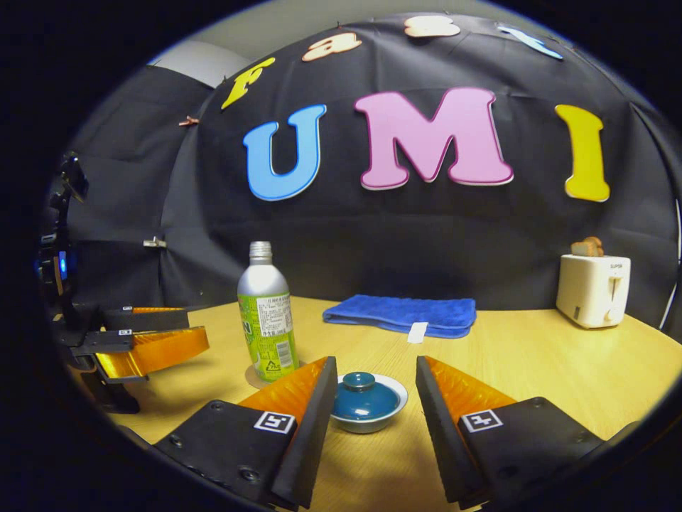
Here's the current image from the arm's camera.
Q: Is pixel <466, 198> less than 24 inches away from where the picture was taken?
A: yes
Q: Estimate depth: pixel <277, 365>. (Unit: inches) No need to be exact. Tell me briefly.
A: The distance between the lens and pixel <277, 365> is 9 inches.
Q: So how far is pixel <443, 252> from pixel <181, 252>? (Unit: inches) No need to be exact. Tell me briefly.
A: As the crow flies, pixel <443, 252> to pixel <181, 252> is 38 inches.
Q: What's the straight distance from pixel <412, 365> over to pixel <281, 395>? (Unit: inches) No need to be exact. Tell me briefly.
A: The direct distance between pixel <412, 365> and pixel <281, 395> works out to 11 inches.
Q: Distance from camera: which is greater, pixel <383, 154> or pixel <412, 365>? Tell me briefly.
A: Depth comparison of pixel <383, 154> and pixel <412, 365>: the farther is pixel <383, 154>.
